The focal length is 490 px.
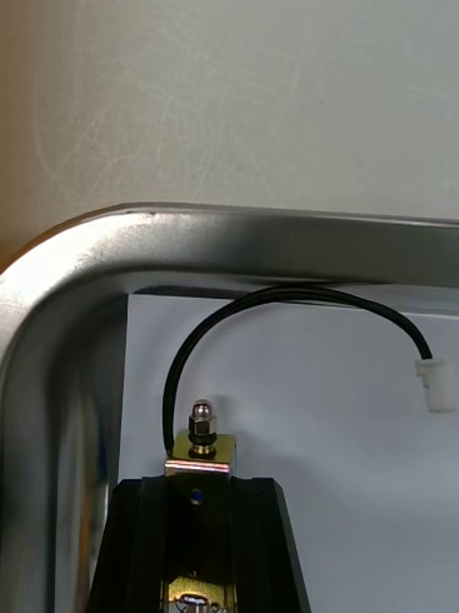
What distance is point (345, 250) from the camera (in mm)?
87

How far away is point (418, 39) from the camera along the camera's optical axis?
0.11 meters

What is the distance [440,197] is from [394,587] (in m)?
0.10

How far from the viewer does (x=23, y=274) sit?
0.279 feet

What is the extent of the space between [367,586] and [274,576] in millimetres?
59

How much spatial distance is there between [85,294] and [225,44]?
68 millimetres

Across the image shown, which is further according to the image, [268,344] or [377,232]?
[268,344]

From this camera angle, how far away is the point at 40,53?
108 mm

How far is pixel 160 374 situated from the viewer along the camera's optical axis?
0.12m

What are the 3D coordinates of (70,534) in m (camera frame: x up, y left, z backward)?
(-0.052, 0.036, -0.114)

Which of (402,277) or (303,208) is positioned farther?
(303,208)

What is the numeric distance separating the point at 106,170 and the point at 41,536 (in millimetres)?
82

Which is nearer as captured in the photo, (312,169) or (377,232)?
(377,232)

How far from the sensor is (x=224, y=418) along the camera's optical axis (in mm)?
119

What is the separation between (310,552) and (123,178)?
101 mm

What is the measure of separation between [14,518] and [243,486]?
45 mm

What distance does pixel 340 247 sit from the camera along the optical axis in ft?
0.28

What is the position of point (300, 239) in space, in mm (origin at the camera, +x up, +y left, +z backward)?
(12, -12, -86)

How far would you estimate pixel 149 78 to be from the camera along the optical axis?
11.1 centimetres

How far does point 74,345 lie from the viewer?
0.10 m

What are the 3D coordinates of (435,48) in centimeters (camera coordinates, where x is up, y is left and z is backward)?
(6.2, -4.9, -11.4)
